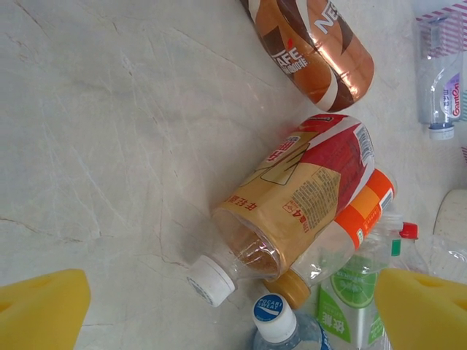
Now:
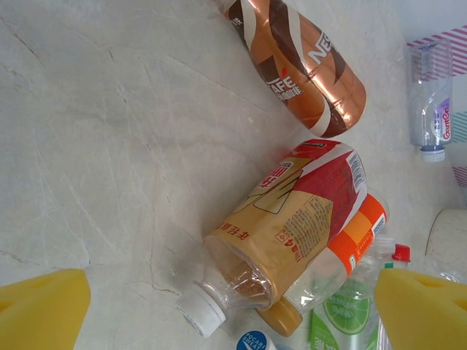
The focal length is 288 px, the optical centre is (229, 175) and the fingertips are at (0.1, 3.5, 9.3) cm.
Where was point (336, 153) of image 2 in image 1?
[343, 126]
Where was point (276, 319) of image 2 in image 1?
[284, 291]
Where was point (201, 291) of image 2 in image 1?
[210, 261]
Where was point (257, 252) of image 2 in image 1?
[265, 222]
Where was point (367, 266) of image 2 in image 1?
[374, 242]
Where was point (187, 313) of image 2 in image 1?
[197, 282]
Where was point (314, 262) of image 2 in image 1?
[322, 234]
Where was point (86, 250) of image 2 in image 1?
[96, 222]
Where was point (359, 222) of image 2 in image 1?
[366, 196]
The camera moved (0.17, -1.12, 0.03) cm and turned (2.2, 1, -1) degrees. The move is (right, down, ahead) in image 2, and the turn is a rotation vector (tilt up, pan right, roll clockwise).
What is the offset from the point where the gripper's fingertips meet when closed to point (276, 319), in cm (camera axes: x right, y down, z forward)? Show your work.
In image 1: (284, 291)
Lens distortion: small, but the parallax is too slight for a reliable depth
Estimated depth ≈ 22.4 cm
Right of the camera = (x - centre x) * depth / focal length = (276 - 229) * 22.4 / 288 = 3.7 cm
Down from the camera = (y - centre y) * depth / focal length = (319 - 175) * 22.4 / 288 = 11.2 cm
From the fingertips = (right, down, depth) - fingertips = (3.7, 11.2, 22.4) - (0.1, 3.5, 9.3) = (3.6, 7.7, 13.1) cm
Between the fingers? no
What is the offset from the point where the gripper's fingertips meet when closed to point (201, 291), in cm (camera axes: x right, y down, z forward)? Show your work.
In image 1: (210, 261)
Lens distortion: small
With the camera's turn undone = (210, 261) rotated by (-2.2, -1, 1) degrees = (203, 273)
Parallax in y = 273 - 291 = -18 px
Pixels from centre = 273 - 175 = 98 px
Depth = (focal length * move down - pixels from centre * move ahead) / parallax = (288 * (-1.12) - 98 * 0.03) / (-18) = (-322.56 - 2.94) / (-18) = -325.5 / (-18) = 18.1 cm
Right of the camera = (x - centre x) * depth / focal length = (201 - 229) * 18.1 / 288 = -1.8 cm
Down from the camera = (y - centre y) * depth / focal length = (291 - 175) * 18.1 / 288 = 7.3 cm
From the fingertips = (right, down, depth) - fingertips = (-1.8, 7.3, 18.1) - (0.1, 3.5, 9.3) = (-1.9, 3.8, 8.8) cm
Between the fingers? no
